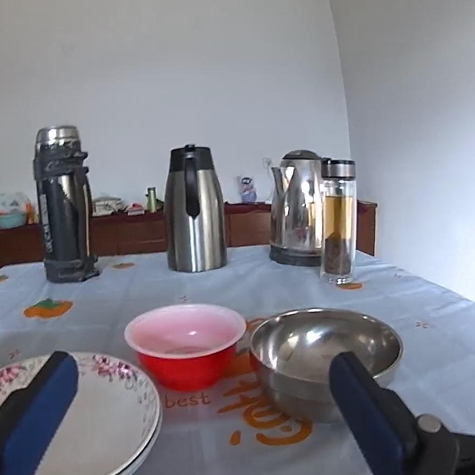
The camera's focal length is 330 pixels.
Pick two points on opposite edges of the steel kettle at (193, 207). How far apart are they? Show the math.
Physical size ≈ 12.2 cm
Endpoints: (164, 210), (223, 206)
Size in the image = √((223 − 164)² + (210 − 206)²) = 59 px
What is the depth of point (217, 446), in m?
0.218
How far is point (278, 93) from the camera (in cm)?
251.2
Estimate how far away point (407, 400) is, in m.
0.234
